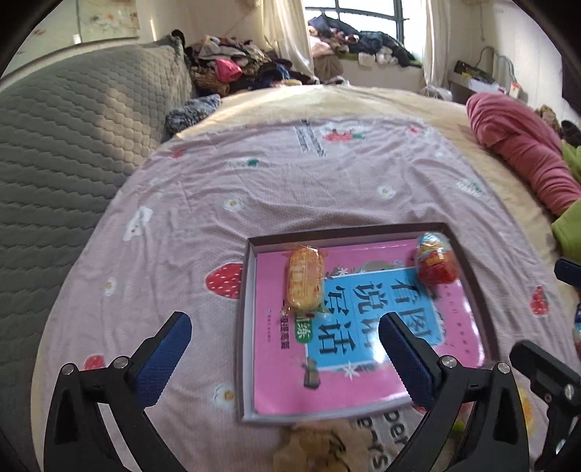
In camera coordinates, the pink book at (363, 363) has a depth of 8.3 inches.
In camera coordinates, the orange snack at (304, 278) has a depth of 10.1 inches.
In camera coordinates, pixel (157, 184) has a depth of 18.4 inches.
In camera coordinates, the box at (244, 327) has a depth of 9.3 inches.
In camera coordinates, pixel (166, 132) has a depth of 32.7 inches.
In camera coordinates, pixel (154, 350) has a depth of 2.9 inches.
